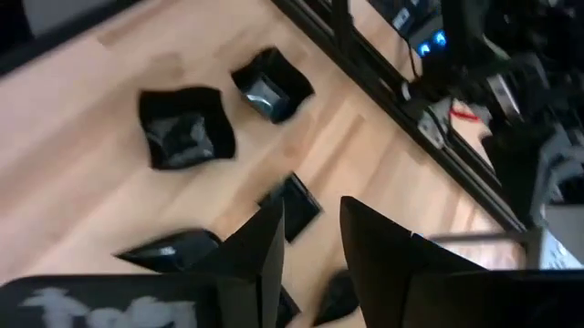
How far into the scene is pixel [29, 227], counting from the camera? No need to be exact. Approx. 246 millimetres
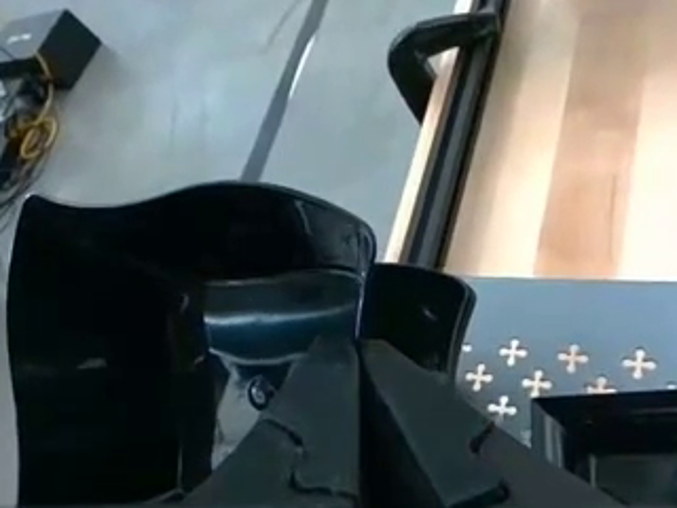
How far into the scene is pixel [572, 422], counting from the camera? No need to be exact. Approx. 192 millimetres
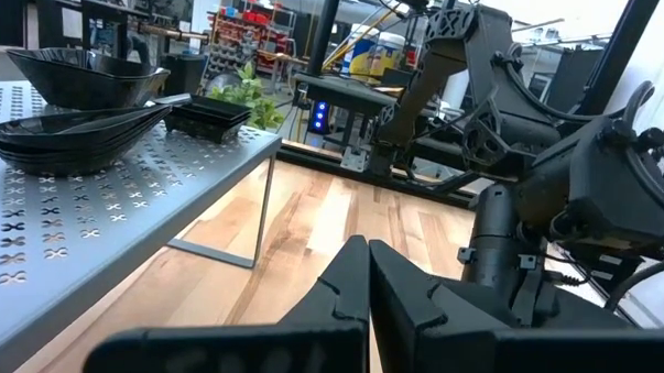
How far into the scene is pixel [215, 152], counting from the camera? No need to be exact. Approx. 268 millimetres
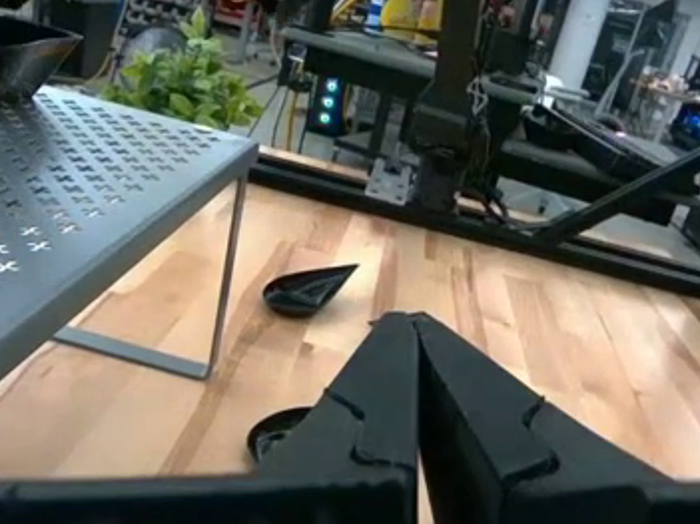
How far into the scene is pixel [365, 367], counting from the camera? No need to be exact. Approx. 85 millimetres
